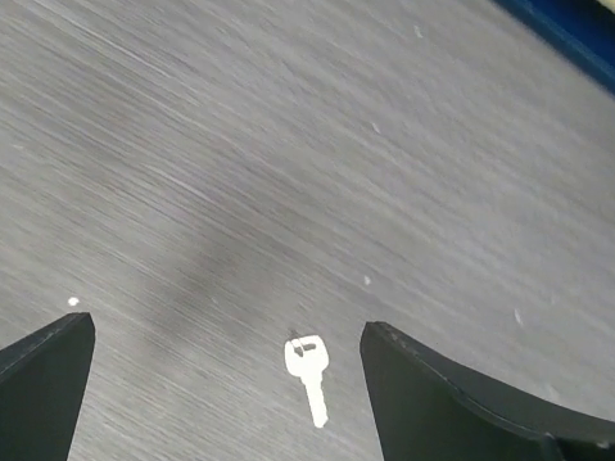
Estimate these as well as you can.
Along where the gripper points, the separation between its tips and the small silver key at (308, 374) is 6.2 centimeters.
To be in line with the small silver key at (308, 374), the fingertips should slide 4.7 centimeters right.
